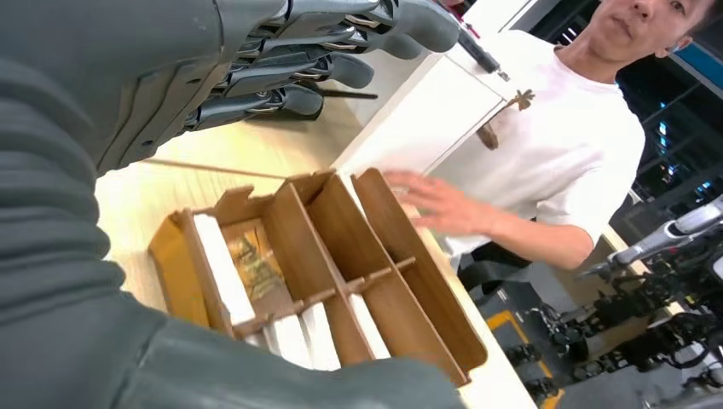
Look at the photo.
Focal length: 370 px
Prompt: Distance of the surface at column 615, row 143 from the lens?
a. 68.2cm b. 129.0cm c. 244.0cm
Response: a

